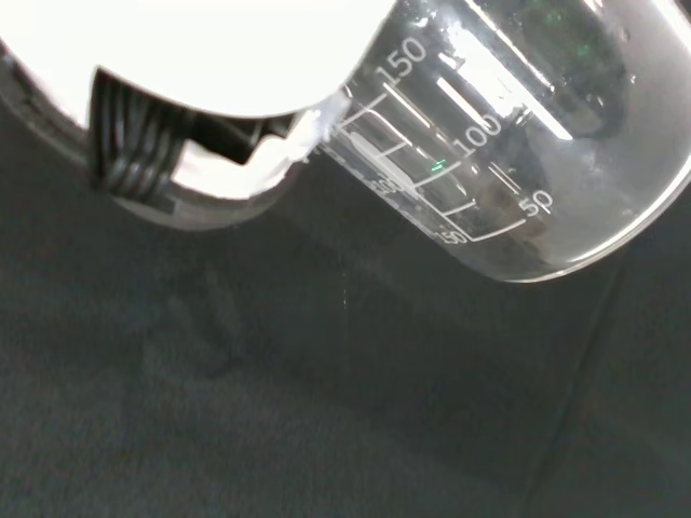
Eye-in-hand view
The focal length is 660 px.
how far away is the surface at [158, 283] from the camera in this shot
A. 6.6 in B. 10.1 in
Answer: B
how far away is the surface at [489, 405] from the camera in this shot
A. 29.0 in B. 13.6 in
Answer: B
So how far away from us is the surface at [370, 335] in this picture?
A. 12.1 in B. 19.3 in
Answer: A
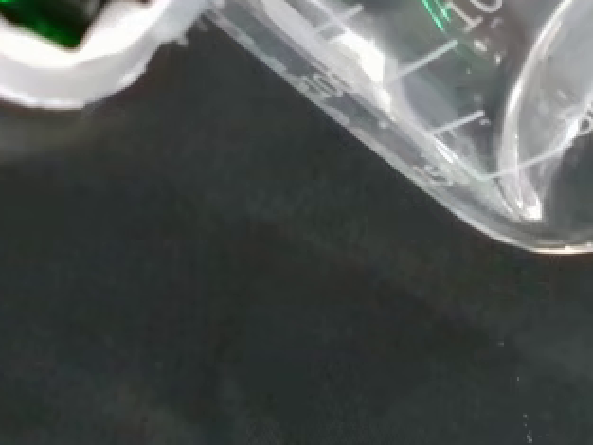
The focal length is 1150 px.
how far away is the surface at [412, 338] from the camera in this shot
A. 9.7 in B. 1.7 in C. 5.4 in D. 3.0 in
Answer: A
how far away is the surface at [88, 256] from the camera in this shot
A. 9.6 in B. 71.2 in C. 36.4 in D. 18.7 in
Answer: A
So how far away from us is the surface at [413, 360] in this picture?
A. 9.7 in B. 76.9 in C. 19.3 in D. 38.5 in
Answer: A
